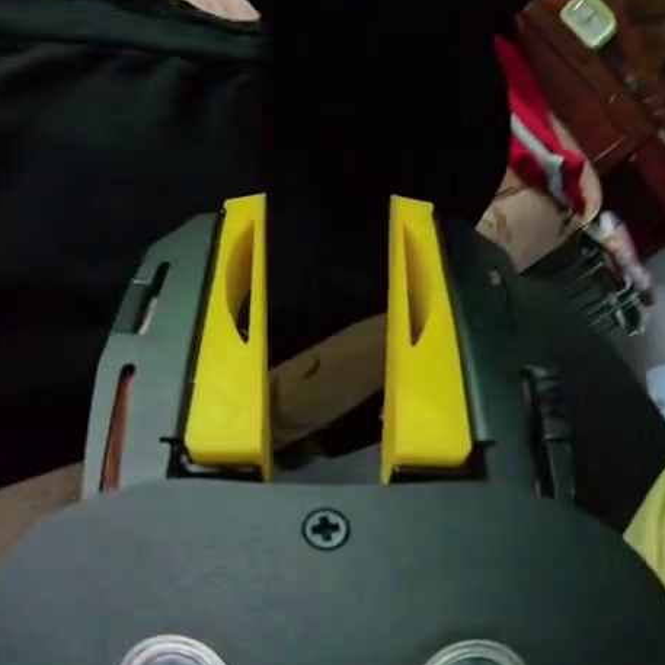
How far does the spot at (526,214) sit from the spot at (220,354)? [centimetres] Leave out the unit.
77.1
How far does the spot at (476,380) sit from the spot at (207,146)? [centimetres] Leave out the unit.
25.1
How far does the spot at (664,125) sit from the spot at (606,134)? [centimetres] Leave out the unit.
24.1
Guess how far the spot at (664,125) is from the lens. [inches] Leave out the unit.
40.0
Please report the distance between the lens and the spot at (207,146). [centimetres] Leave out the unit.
25.6
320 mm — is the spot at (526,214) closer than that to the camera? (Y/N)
N
